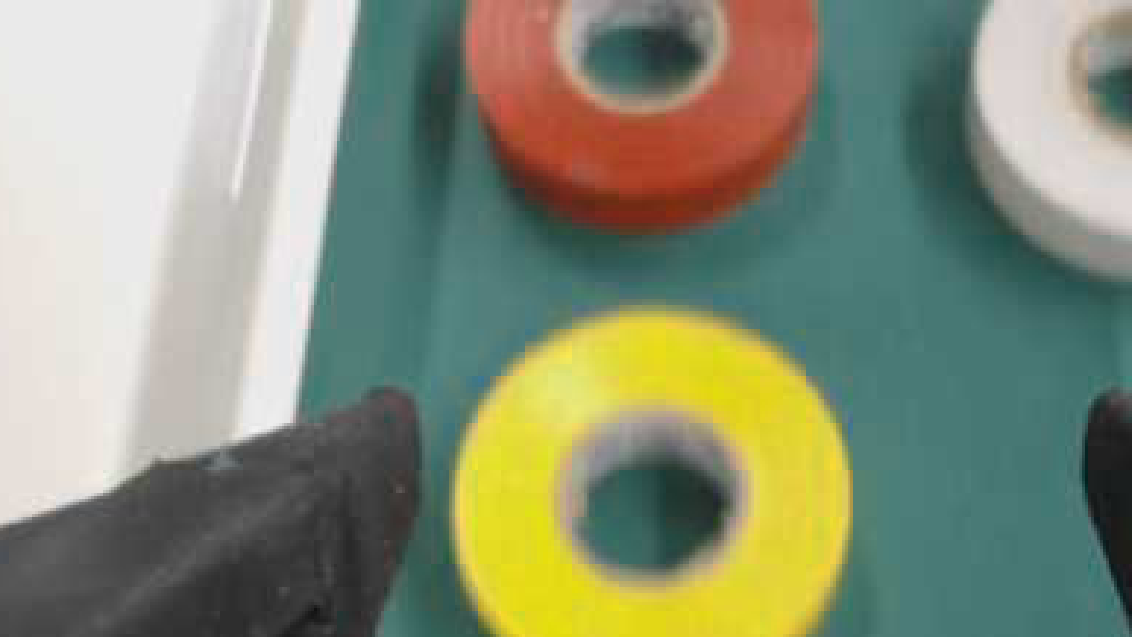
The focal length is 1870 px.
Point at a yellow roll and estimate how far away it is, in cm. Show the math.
Pixel: (637, 383)
Edges: (453, 515), (849, 515)
Span in pixels = 849 - 453 = 396 px
True span ≈ 7.3 cm
Depth = focal length · true span / span in pixels = 1870 · 7.3 / 396 = 34.5 cm
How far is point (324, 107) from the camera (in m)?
0.355
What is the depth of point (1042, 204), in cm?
38.0
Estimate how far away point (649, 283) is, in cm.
38.7
